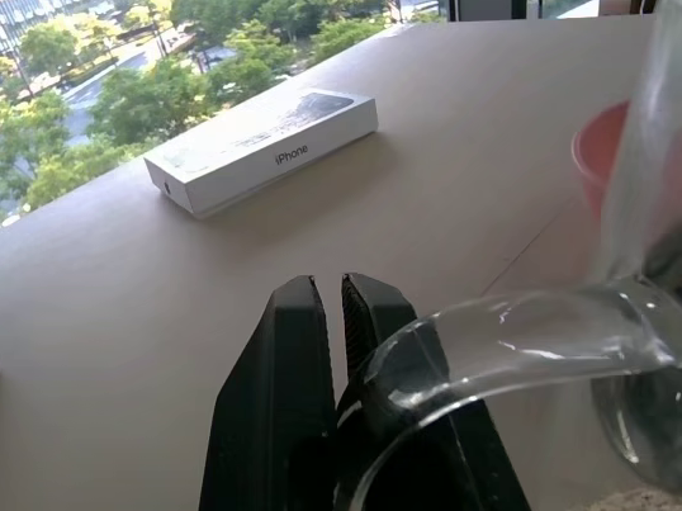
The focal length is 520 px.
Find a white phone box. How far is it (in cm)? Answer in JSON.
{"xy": [263, 148], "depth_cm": 37.2}
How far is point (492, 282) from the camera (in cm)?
23.6
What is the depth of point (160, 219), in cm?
38.2
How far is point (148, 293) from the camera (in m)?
0.306
